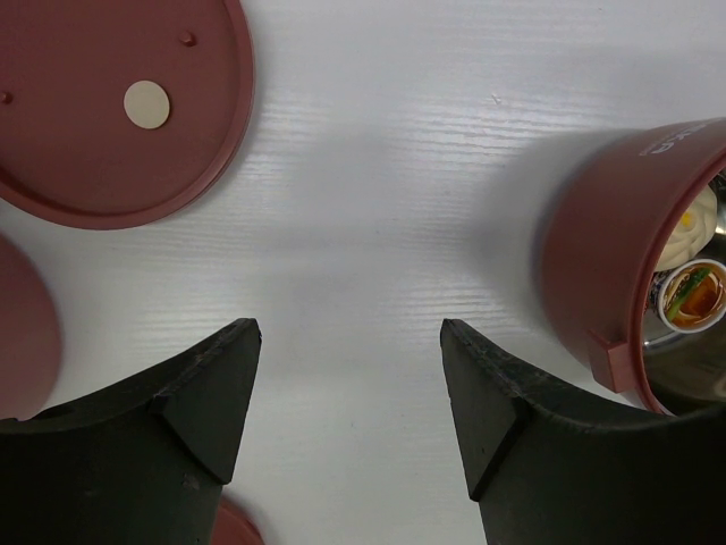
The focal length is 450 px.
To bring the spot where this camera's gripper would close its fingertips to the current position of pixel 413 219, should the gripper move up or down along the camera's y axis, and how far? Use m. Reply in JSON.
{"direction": "up", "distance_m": 0.048}

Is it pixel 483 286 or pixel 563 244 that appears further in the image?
pixel 483 286

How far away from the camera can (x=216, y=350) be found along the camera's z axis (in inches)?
4.40

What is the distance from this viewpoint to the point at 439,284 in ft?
0.826

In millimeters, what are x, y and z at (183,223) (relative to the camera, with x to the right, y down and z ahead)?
(-94, -29, 228)

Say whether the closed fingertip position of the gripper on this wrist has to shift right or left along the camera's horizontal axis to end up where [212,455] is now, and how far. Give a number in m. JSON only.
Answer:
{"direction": "left", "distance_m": 0.031}

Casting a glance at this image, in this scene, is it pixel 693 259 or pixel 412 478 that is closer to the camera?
pixel 693 259

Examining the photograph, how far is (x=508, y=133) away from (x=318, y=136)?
10.1 centimetres

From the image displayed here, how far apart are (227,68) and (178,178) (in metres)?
0.056

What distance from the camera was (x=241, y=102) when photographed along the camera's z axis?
0.667 ft

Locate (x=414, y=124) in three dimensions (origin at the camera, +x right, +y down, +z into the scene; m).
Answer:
(0.025, -0.079, 0.228)

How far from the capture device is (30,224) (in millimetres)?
220

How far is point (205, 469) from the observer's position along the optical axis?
0.101 metres

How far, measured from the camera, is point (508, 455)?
8.3 cm

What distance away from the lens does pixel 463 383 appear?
0.120 m

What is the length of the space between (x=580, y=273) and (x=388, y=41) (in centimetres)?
14.4

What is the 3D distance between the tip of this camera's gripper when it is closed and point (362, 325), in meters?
0.104

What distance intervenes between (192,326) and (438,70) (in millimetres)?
187

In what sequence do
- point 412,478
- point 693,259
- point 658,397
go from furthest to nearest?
point 412,478 > point 693,259 > point 658,397

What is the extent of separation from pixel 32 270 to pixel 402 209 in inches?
7.60

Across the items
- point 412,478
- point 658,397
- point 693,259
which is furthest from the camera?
point 412,478

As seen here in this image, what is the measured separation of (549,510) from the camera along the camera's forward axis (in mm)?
69

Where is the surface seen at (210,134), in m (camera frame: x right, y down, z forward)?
(-0.074, -0.068, 0.210)

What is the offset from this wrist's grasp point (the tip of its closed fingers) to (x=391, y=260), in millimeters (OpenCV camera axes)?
(20, -26, 96)

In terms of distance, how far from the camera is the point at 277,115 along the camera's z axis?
0.722ft

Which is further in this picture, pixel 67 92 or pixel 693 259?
pixel 693 259

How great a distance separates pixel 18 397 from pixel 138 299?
0.072m
